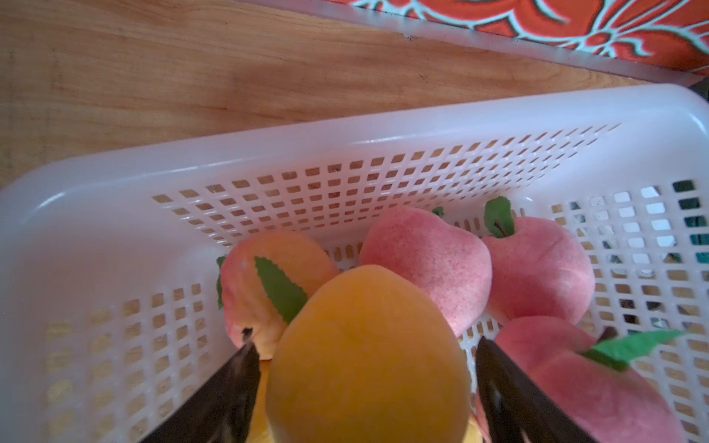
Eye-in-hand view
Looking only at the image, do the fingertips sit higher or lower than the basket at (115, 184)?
lower
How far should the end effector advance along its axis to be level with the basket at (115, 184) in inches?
roughly 0.9 inches
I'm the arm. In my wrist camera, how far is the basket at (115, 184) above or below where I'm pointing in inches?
2.2 inches up
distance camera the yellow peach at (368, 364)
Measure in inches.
roughly 2.8 inches
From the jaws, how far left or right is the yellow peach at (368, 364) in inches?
0.1 inches right
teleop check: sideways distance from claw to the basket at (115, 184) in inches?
3.5 inches left
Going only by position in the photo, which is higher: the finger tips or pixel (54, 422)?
the finger tips
